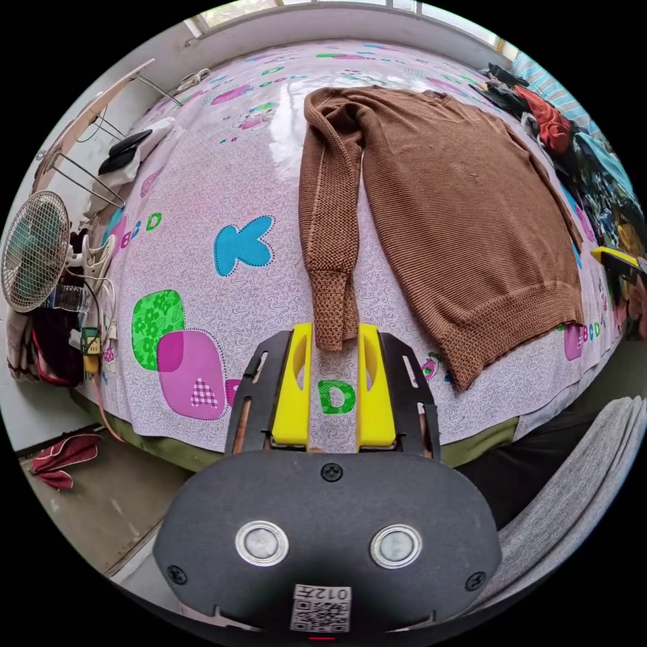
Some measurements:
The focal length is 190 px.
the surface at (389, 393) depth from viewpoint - 3.0 inches
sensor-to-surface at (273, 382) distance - 3.2 inches
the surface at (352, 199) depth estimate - 7.5 inches
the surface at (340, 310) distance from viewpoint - 7.3 inches
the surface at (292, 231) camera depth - 8.4 inches
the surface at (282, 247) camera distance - 8.4 inches
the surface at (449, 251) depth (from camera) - 7.5 inches
